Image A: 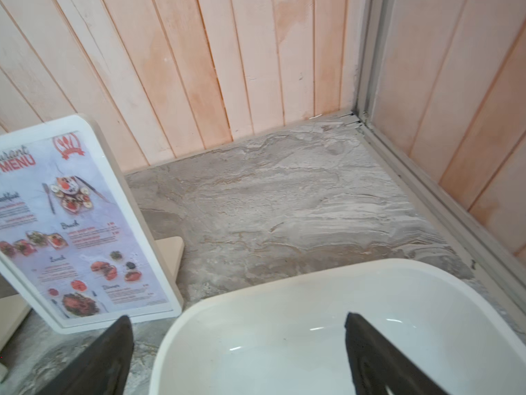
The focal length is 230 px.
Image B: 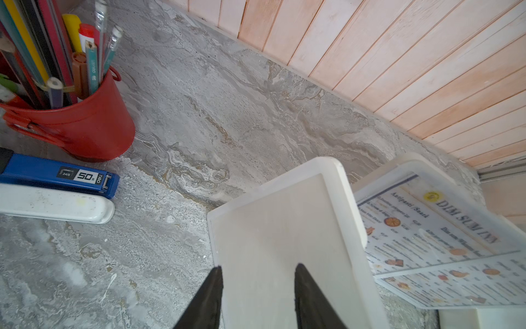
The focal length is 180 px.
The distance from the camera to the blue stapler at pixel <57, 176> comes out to 20.5 centimeters.
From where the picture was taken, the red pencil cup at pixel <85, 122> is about 18.7 centimeters away.
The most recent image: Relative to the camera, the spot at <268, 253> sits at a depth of 16.9 centimeters.
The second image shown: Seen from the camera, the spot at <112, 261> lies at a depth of 23.0 centimeters.
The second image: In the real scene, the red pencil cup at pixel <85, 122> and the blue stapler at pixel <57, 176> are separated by 7.3 centimeters, point to point.
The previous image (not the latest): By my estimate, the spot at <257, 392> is 20.9 centimeters from the camera.
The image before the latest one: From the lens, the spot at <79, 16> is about 33.5 centimeters away.
